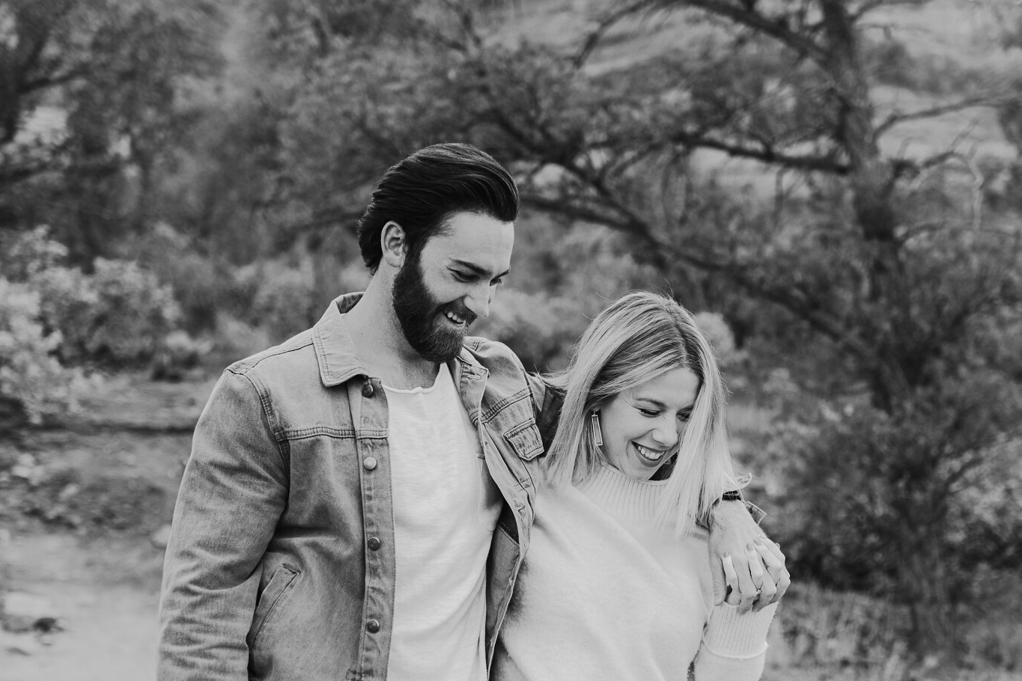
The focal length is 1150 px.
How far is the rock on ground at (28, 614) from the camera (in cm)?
648.8
